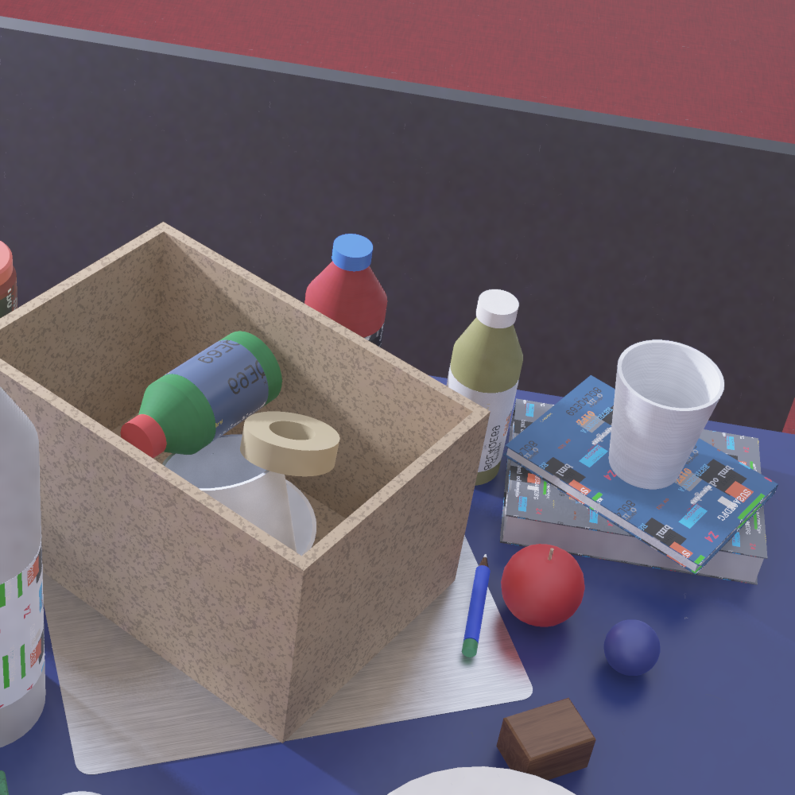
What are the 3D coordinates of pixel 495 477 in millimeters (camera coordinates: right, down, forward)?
(78, 64, 1353)

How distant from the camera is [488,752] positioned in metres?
1.149

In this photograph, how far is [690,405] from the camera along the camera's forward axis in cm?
130.6

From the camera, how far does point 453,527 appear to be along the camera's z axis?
120.4cm

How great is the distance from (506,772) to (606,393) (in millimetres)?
383

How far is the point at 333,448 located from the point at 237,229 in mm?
595

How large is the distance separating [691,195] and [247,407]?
23.79 inches

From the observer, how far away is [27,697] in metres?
1.095

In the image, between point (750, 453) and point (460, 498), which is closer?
point (460, 498)

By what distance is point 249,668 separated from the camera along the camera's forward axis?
43.86 inches

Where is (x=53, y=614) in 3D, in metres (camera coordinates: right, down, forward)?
(-0.242, 0.152, 1.193)

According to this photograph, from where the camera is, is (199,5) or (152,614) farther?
(199,5)

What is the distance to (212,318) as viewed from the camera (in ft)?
4.180

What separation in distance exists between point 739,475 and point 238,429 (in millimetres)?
393

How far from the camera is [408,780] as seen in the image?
112.4 cm

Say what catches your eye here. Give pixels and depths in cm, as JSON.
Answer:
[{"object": "bottle", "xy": [205, 397], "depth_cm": 115.3}, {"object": "pen", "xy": [476, 609], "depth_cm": 122.9}]

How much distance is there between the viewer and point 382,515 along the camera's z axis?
1083 mm

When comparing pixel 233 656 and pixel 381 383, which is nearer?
pixel 233 656
